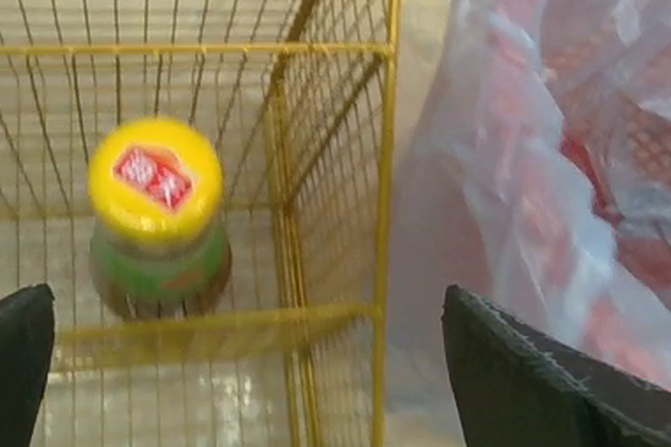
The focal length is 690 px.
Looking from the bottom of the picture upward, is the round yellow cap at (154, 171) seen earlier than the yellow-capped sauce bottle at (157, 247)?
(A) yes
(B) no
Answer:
B
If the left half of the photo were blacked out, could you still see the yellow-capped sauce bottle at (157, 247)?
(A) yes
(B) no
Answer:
B
